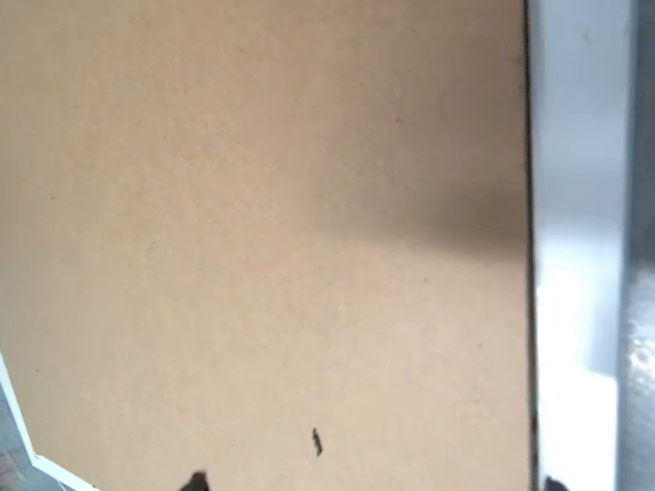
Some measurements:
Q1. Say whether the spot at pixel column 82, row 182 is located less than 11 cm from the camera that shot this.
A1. no

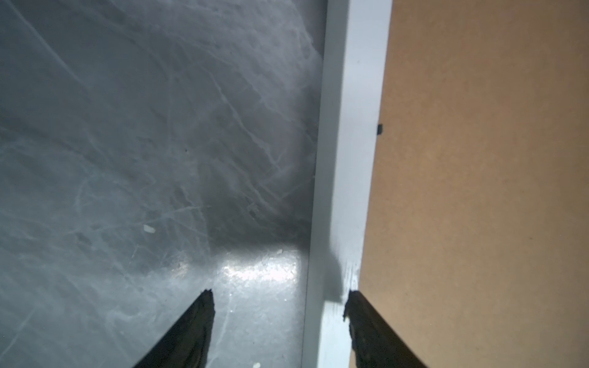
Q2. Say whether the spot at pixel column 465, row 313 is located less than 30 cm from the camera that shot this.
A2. yes

